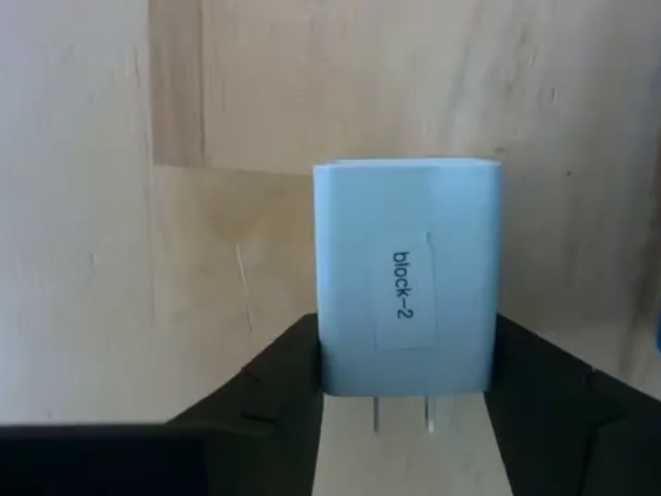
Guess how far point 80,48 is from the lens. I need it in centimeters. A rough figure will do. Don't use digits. ten centimetres
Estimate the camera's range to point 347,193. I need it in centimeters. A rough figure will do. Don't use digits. eight centimetres
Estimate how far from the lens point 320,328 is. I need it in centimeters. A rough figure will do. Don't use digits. nine centimetres
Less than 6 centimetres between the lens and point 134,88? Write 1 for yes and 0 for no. 0
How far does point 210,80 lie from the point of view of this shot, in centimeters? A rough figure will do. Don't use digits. ten centimetres
